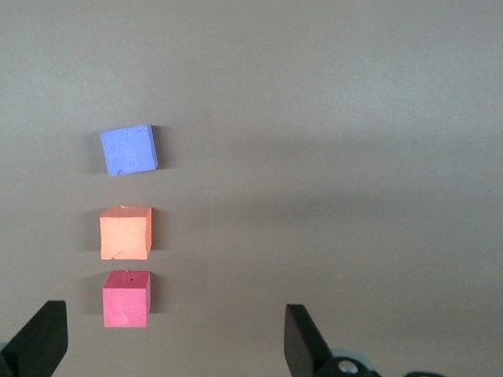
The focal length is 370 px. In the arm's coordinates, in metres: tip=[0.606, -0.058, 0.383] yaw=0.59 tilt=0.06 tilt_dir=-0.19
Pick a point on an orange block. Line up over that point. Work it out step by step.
Orange block: at (125, 226)
Going straight down, the gripper lands at: (182, 193)
Gap right in the image ≈ -0.077 m
Gap up in the image ≈ -0.034 m
Image right, in the arm's axes = (cos(yaw), sin(yaw)) = (cos(0.59), sin(0.59)) = (0.831, 0.556)
Image up, in the arm's axes = (-sin(yaw), cos(yaw)) = (-0.556, 0.831)
Move = gap right · image right + gap up · image up = -0.077 · (0.831, 0.556) + (-0.034) · (-0.556, 0.831) = (-0.045, -0.071) m
New position = tip + move = (0.606, -0.058) + (-0.045, -0.071) = (0.561, -0.129) m
Distance to move = √((-0.045)² + (-0.071)²) = 0.084 m
Lined up before the move (within 0.02 m)? 0.084 ≥ 0.02, so no
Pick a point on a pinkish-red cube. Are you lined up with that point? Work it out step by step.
Pinkish-red cube: at (127, 286)
Going straight down, the gripper lands at: (182, 193)
Gap right in the image ≈ -0.079 m
Gap up in the image ≈ -0.124 m
Image right, in the arm's axes = (cos(yaw), sin(yaw)) = (cos(0.59), sin(0.59)) = (0.831, 0.556)
Image up, in the arm's axes = (-sin(yaw), cos(yaw)) = (-0.556, 0.831)
Move = gap right · image right + gap up · image up = -0.079 · (0.831, 0.556) + (-0.124) · (-0.556, 0.831) = (0.003, -0.147) m
New position = tip + move = (0.606, -0.058) + (0.003, -0.147) = (0.609, -0.205) m
Distance to move = √(0.003² + (-0.147)²) = 0.147 m
Lined up (within 0.02 m)? 0.147 ≥ 0.02, so no
